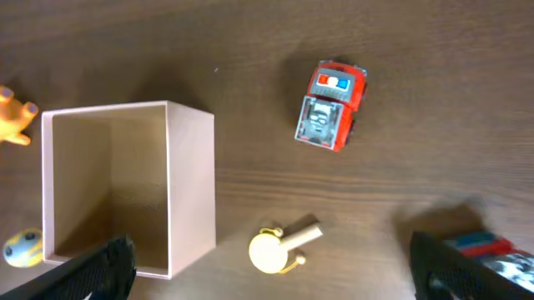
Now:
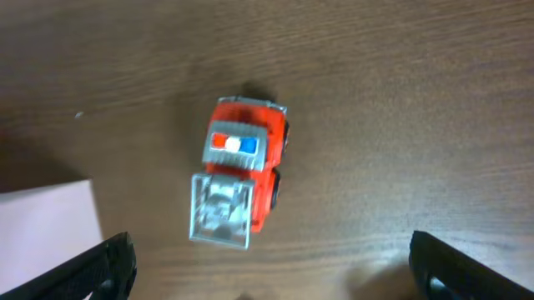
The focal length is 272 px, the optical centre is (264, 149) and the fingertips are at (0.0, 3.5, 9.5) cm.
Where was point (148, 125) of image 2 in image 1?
[262, 80]
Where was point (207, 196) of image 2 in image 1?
[310, 112]
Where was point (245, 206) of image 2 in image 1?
[334, 124]
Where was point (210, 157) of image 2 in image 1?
[315, 89]
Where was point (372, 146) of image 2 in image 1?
[430, 110]
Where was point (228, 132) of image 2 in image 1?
[329, 74]
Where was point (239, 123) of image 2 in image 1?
[337, 71]
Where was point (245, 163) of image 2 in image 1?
[338, 95]
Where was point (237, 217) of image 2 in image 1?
[326, 132]
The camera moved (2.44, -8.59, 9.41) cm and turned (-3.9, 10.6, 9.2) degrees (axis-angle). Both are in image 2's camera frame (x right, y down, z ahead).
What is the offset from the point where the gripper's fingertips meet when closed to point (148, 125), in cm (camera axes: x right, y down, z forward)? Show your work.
In image 1: (262, 80)
Lens distortion: small
Without the rotation = (262, 80) rotated by (3.9, -10.6, -9.2) degrees = (198, 64)
Disparity in y = 64 - 125 = -61 px
Pixels from centre = 64 - 149 = -85 px
Depth = (focal length × move down - pixels from centre × move ahead) / disparity = (272 × (-8.59) - (-85) × 9.41) / (-61) = (-2336.48 - (-799.85)) / (-61) = -1536.63 / (-61) = 25.2 cm
Right of the camera ≈ -10.9 cm
Down from the camera ≈ -2.2 cm
From the fingertips = (right, down, depth) - fingertips = (-10.9, -2.2, 25.2) - (0.0, 3.5, 9.5) = (-10.9, -5.7, 15.7) cm
Is that point where the fingertips would close? no
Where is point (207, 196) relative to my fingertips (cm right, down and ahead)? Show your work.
In image 1: (310, 112)
Lens distortion: small
Without the rotation = (310, 112) rotated by (3.9, -10.6, -9.2) degrees = (252, 91)
Disparity in y = 91 - 196 = -105 px
Pixels from centre = 91 - 149 = -58 px
Depth = (focal length × move down - pixels from centre × move ahead) / disparity = (272 × (-8.59) - (-58) × 9.41) / (-105) = (-2336.48 - (-545.78)) / (-105) = -1790.7 / (-105) = 17.1 cm
Right of the camera = (x - centre x) × depth / focal length = (207 - 264) × 17.1 / 272 = -3.6 cm
Down from the camera = (y - centre y) × depth / focal length = (196 - 149) × 17.1 / 272 = 3.0 cm
From the fingertips = (right, down, depth) - fingertips = (-3.6, 3.0, 17.1) - (0.0, 3.5, 9.5) = (-3.6, -0.5, 7.6) cm
Is that point where the fingertips would close? no
